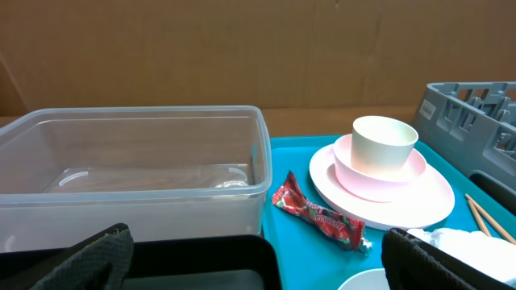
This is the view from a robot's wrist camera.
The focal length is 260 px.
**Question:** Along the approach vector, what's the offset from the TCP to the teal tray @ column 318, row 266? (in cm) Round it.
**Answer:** The approach-axis offset between the TCP and the teal tray @ column 318, row 266 is 11 centimeters.

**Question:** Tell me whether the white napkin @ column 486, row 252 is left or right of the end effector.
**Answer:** To grasp the white napkin @ column 486, row 252, the jaws have to slide right.

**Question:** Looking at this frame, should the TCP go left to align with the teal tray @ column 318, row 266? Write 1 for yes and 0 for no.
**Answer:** 0

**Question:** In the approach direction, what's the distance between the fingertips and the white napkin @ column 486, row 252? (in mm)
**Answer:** Along the gripper's pointing direction, the white napkin @ column 486, row 252 lies ahead of the fingertips by 101 millimeters.

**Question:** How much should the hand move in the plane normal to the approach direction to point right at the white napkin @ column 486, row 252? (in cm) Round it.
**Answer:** The in-plane displacement from the gripper axis to the white napkin @ column 486, row 252 amounts to 21 centimeters right and 12 centimeters down.

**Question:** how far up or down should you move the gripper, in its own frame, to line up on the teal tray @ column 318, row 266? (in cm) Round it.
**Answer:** The up/down move of the end effector in its own frame that lines it up with the teal tray @ column 318, row 266 is 15 centimeters down.

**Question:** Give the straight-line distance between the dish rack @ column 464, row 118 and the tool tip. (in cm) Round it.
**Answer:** The gap from the gripper tips to the dish rack @ column 464, row 118 is around 44 centimeters.

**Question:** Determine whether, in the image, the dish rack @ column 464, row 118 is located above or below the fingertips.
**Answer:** The dish rack @ column 464, row 118 appears above the fingertips in the image.

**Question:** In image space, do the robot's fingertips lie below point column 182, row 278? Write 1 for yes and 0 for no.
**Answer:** 0.

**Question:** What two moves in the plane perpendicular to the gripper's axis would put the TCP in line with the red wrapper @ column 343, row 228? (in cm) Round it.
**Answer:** To line the gripper up with the red wrapper @ column 343, row 228 in its own frame, it should move 9 centimeters right and 12 centimeters down.

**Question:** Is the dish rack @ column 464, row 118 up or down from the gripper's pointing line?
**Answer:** In the end effector's frame, the vertical direction toward the dish rack @ column 464, row 118 is down.

